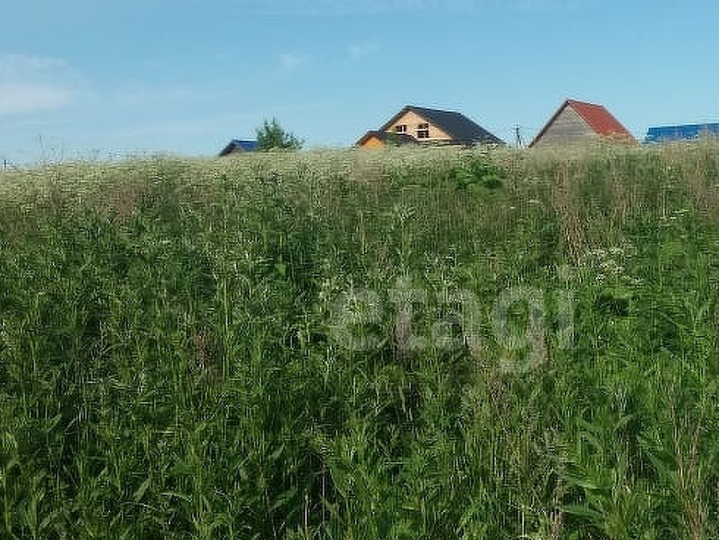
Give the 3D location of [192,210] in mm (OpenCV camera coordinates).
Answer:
(-1927, -686, 10725)

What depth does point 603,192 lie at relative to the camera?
484 inches

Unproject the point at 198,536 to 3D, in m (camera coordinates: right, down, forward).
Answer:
(-0.56, 0.94, 3.15)

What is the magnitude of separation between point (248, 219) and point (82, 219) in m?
2.58

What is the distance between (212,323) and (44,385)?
118 centimetres

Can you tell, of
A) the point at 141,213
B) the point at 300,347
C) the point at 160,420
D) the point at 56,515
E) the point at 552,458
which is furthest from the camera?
the point at 141,213

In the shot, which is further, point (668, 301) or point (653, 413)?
point (668, 301)

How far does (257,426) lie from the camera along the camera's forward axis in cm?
390

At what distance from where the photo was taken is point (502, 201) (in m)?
12.4

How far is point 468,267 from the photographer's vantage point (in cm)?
685

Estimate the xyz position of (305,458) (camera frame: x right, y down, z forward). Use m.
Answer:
(-0.24, 0.89, 4.19)

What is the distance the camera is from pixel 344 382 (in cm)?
461

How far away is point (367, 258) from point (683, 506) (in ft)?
15.2

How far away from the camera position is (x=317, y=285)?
659cm

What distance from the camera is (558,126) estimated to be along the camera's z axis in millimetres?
56658

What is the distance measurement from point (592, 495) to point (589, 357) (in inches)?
90.3

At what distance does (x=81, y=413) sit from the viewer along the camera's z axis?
4525 millimetres

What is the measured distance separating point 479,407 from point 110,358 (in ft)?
7.96

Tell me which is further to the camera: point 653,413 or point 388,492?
point 653,413

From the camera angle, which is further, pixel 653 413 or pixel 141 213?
pixel 141 213

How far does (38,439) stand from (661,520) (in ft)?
8.93

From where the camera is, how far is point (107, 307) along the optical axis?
233 inches

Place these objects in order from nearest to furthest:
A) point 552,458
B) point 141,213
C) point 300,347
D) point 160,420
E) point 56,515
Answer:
point 56,515
point 552,458
point 160,420
point 300,347
point 141,213
